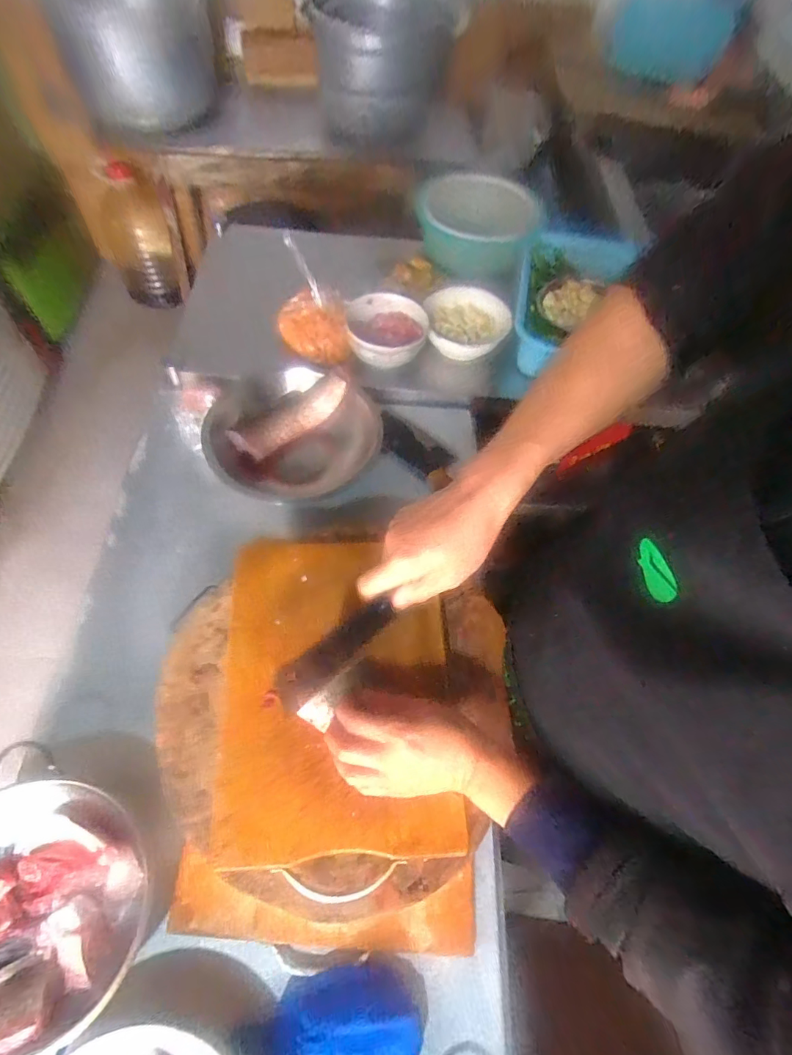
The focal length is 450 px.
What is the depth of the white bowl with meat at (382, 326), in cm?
84.6
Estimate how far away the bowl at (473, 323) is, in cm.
88.1
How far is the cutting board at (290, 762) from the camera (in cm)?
51.7
